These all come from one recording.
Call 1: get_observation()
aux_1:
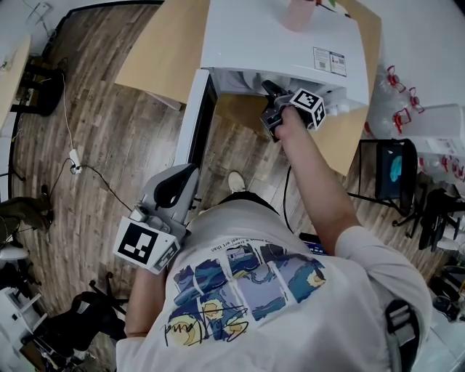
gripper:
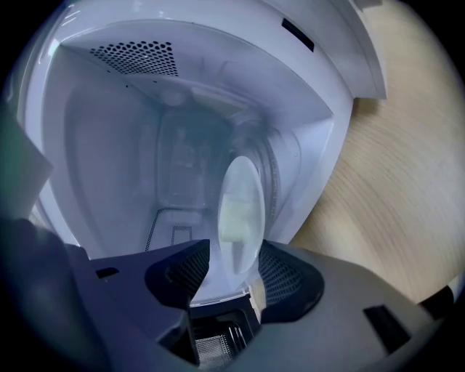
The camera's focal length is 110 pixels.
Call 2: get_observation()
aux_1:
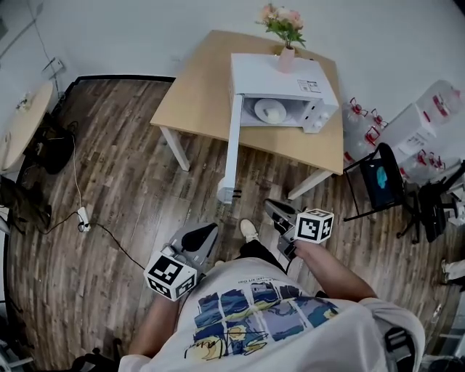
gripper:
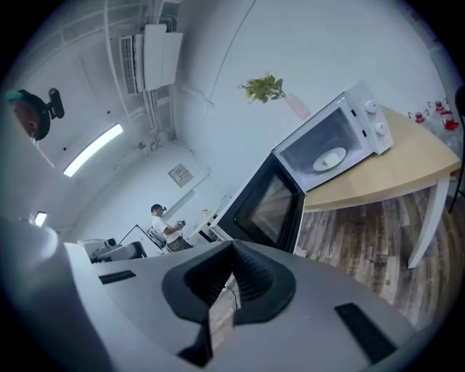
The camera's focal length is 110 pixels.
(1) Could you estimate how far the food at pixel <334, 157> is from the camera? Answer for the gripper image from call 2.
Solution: Approximately 0.323 meters.
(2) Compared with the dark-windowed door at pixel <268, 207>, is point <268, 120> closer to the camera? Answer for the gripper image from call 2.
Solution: No.
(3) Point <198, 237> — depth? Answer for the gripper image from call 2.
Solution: Approximately 2.396 meters.
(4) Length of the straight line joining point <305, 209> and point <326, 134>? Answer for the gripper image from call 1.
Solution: Approximately 0.067 meters.
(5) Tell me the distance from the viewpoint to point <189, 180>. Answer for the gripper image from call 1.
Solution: Approximately 0.307 meters.
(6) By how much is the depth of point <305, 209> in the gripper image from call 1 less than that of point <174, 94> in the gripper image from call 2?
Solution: 1.689 meters.
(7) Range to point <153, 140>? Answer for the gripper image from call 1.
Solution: Approximately 0.212 meters.
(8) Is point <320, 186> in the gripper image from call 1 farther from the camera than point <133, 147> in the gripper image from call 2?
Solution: No.
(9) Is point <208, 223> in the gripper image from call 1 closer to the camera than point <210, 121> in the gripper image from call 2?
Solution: Yes.
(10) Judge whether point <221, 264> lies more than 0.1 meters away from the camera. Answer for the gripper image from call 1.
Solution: Yes.
